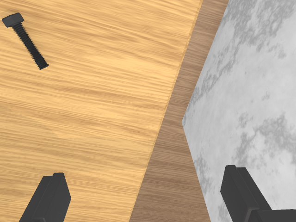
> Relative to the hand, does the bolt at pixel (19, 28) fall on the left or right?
Left
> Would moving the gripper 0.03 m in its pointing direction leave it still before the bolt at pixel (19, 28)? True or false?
False
